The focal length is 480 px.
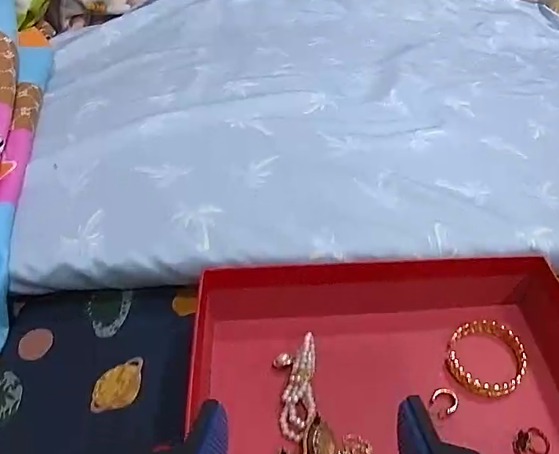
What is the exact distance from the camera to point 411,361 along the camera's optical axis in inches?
11.80

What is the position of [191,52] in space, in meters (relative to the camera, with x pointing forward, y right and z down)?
(0.673, -0.131, -0.259)

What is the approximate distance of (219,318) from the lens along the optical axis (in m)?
0.32

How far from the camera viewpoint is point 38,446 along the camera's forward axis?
0.25 meters

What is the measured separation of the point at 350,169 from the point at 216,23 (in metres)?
0.51

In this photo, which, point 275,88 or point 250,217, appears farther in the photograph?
point 275,88

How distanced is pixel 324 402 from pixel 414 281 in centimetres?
10.2

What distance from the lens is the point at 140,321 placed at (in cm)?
33.5

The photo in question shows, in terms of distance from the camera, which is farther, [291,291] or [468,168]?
[468,168]

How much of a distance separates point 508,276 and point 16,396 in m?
0.36

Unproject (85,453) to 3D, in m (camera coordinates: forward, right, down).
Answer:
(0.251, -0.120, 0.133)

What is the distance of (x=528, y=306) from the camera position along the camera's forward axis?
1.054 ft

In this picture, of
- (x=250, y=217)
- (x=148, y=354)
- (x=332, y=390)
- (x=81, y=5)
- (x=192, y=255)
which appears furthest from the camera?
(x=81, y=5)

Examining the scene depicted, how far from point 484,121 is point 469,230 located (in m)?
0.22

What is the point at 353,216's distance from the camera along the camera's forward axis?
366 mm

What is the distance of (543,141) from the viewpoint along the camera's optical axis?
1.607 ft

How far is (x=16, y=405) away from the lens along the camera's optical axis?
27.9 cm

